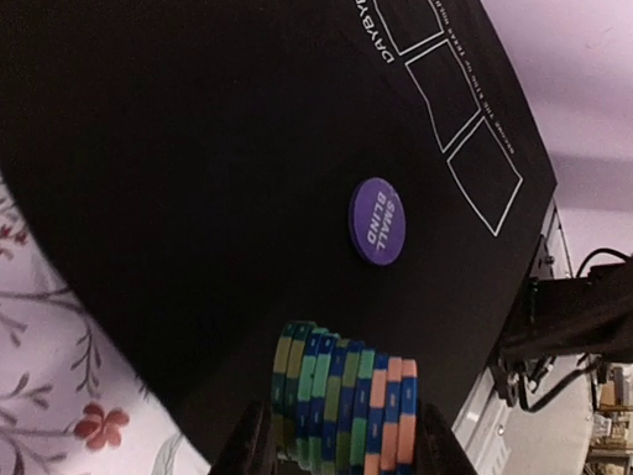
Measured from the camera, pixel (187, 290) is 14.3 centimetres away.
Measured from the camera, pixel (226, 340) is 15.2 centimetres away.
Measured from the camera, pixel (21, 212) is 10.6 centimetres away.
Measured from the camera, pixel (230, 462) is 7.0 centimetres away.
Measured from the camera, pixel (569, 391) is 50.3 centimetres away.
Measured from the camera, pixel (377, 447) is 8.0 centimetres away.
